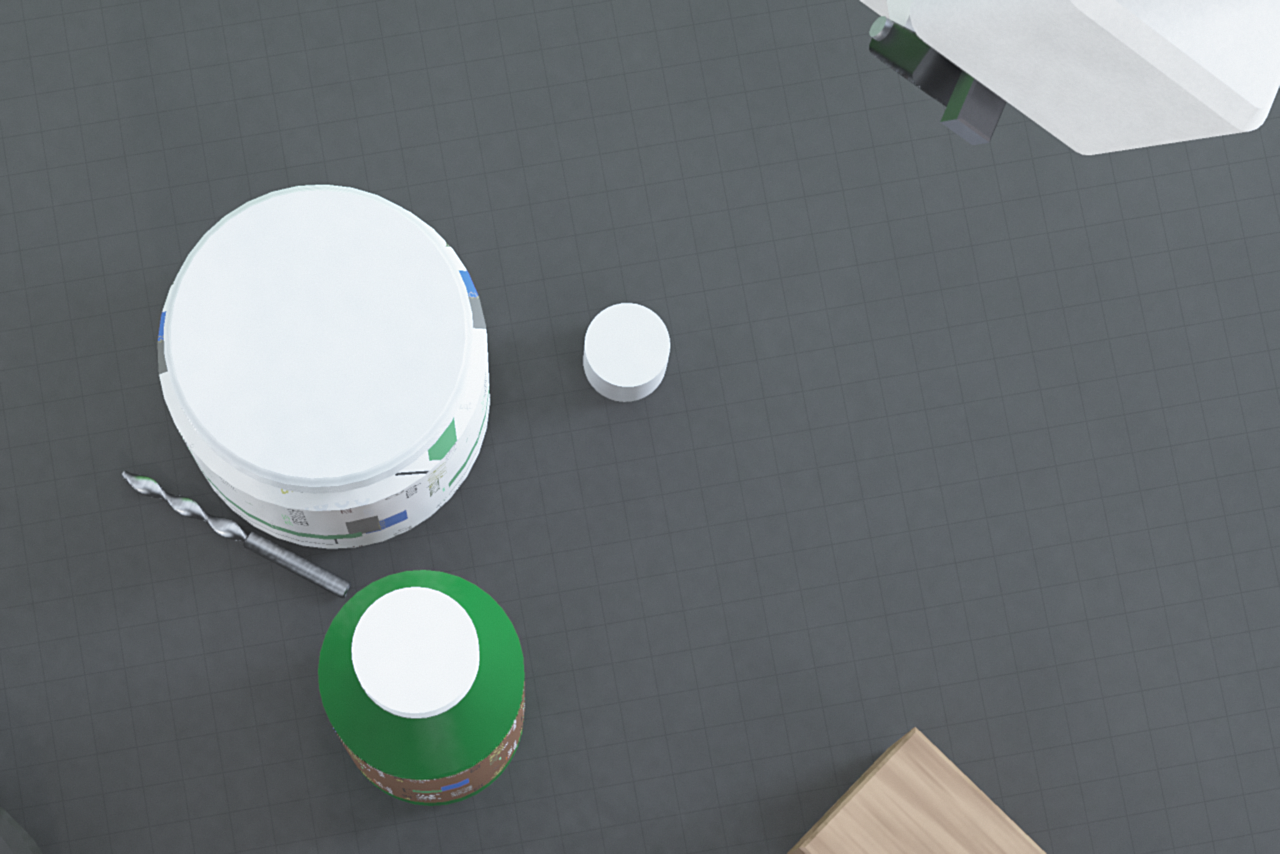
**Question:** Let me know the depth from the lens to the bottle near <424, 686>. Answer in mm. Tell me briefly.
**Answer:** About 812 millimeters from the camera.

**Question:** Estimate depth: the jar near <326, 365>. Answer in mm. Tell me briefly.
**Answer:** 894 millimeters, roughly.

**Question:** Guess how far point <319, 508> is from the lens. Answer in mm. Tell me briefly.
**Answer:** It's about 907 millimeters away.

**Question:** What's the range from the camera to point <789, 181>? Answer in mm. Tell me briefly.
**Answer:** The camera is 1007 millimeters from point <789, 181>.

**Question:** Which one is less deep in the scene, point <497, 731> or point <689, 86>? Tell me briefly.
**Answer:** Point <497, 731> is nearer.

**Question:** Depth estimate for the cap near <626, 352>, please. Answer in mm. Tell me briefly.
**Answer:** 972 millimeters, roughly.

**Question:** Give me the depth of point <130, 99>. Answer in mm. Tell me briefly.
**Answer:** Maybe 1004 millimeters.

